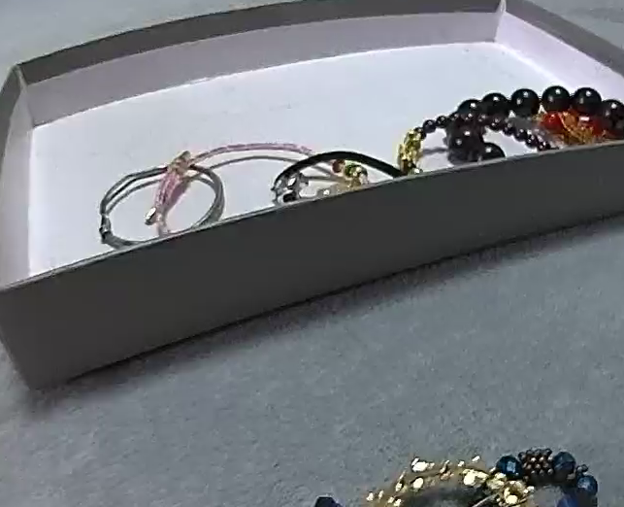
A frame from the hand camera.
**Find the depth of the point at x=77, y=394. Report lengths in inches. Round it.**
Around 6 inches.

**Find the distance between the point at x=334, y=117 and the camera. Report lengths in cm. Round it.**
Around 27 centimeters.

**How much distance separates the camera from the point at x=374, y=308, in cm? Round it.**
Around 17 centimeters.

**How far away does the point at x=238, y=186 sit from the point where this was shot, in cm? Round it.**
Around 23 centimeters.

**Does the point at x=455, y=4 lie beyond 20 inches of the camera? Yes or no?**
No.

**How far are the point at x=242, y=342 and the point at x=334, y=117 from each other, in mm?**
Around 142 millimeters.

